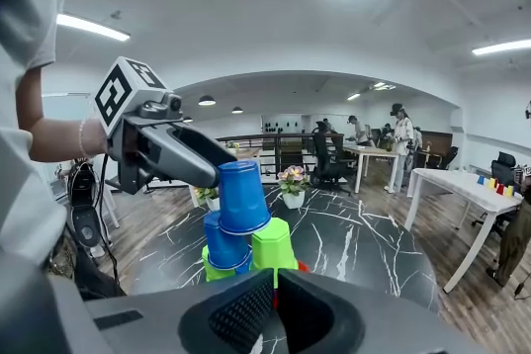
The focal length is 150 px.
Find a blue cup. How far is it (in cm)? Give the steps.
Pixel: (244, 213)
Opposite edges: (220, 202), (263, 192)
Span in pixels = √((263 - 220)² + (202 - 192)²) = 44 px
Actual span ≈ 5.2 cm
Distance = focal length · actual span / span in pixels = 150 · 5.2 / 44 = 17.7 cm
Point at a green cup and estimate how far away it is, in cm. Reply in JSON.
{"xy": [214, 275], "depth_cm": 24.6}
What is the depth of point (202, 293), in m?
0.062
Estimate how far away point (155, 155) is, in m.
0.127
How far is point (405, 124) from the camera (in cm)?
195.0
